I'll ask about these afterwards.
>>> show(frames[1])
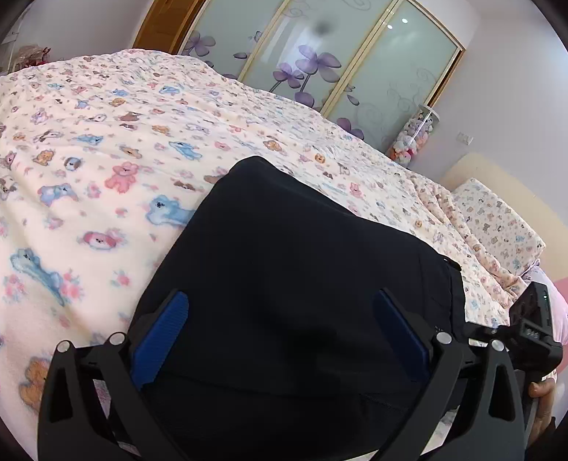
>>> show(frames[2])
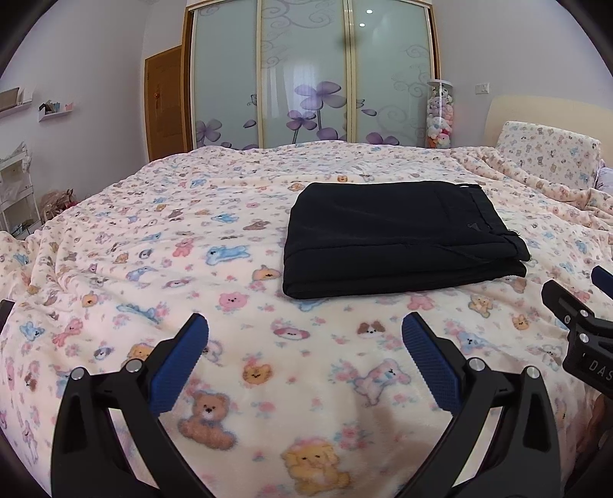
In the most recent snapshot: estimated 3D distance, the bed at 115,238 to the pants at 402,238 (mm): 466
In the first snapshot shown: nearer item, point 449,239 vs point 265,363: point 265,363
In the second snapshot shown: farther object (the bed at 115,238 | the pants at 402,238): bed
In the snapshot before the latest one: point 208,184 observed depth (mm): 225
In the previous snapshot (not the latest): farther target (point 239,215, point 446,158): point 446,158
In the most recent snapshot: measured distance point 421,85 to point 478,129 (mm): 827
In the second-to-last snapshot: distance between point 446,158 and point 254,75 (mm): 1837
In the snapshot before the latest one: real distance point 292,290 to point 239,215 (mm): 74
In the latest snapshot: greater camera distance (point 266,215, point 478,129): point 478,129
